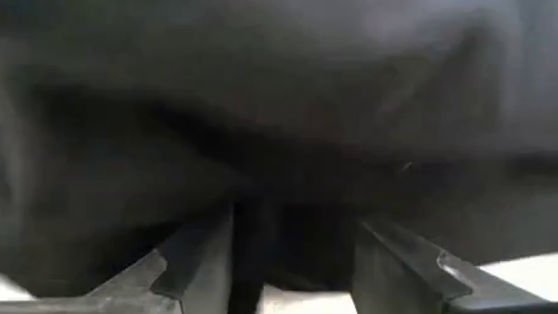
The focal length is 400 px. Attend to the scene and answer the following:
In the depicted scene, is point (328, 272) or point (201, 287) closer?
point (201, 287)

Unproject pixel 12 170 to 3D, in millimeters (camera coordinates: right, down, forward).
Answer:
(-58, 3, 82)

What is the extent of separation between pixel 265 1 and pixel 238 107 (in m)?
0.02

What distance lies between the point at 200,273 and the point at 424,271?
38 mm

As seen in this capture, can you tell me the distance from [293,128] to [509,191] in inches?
3.37

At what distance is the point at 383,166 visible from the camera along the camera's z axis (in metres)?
0.11

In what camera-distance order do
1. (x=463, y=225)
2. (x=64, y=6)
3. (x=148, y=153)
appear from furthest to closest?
(x=463, y=225), (x=148, y=153), (x=64, y=6)

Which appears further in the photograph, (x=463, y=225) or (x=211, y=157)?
(x=463, y=225)

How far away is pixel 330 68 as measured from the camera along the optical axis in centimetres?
7.9

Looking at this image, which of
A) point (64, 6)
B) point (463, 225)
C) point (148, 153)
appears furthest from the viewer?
point (463, 225)

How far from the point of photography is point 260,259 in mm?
108

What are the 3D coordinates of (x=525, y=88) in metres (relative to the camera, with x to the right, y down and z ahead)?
(0.072, -0.020, 0.122)

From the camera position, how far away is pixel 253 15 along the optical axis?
70mm

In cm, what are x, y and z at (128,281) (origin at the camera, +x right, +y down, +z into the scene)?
(-2.4, 2.0, 6.2)

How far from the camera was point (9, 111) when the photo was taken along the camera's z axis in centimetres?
7.5

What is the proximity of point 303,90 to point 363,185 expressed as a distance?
4.3 centimetres

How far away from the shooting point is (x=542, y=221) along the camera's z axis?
137 millimetres

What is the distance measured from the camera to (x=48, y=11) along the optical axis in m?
0.06

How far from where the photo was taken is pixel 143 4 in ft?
0.21

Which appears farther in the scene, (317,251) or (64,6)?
(317,251)

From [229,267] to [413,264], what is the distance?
0.04 m

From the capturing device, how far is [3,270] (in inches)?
3.41
